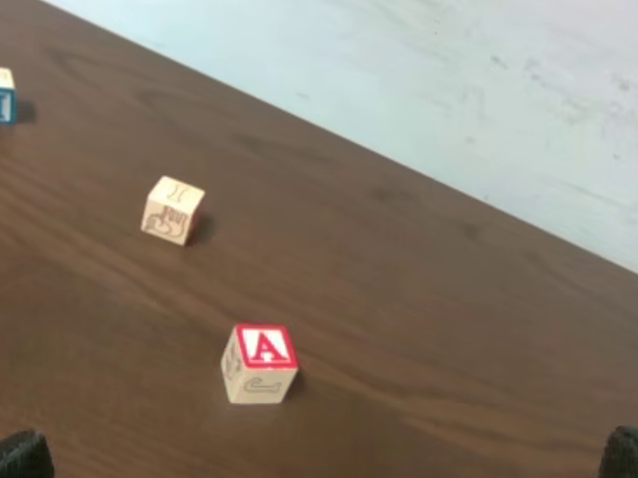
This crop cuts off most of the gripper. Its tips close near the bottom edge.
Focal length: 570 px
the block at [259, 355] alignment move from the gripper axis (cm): 3.1 to the left / 8.9 down
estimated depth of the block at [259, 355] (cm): 28.9
